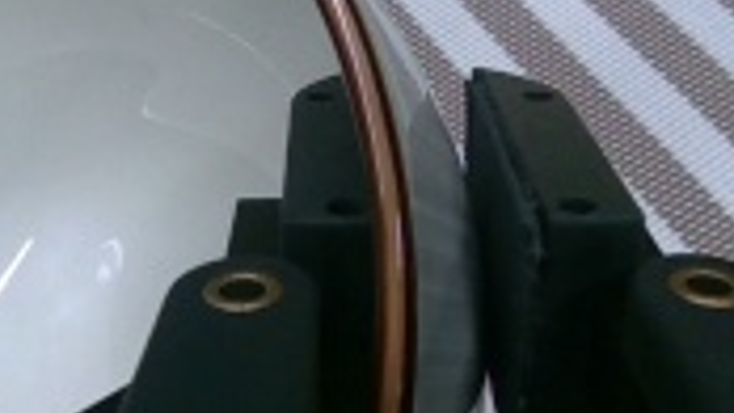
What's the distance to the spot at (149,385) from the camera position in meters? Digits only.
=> 0.066
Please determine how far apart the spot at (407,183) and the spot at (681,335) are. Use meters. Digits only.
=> 0.028
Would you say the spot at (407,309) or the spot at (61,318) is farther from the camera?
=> spot at (61,318)
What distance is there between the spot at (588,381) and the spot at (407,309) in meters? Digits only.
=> 0.019
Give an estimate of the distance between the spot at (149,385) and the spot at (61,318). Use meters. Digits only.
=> 0.127
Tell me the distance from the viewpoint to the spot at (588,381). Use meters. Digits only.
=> 0.085
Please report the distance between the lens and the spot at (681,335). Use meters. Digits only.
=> 0.071
